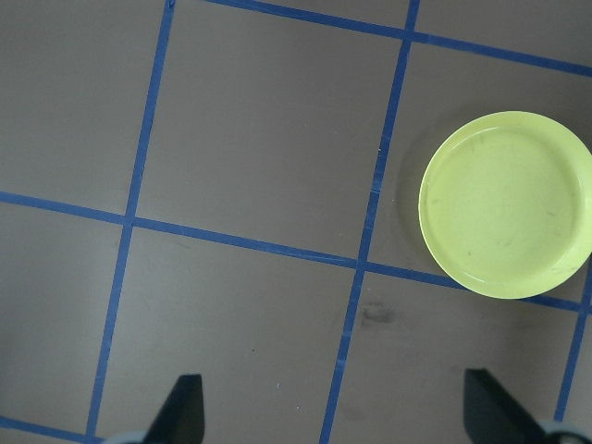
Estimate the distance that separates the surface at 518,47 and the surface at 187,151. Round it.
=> About 14 inches
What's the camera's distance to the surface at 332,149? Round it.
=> About 17 inches
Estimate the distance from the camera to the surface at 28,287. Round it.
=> About 17 inches
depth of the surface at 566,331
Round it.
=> About 18 inches
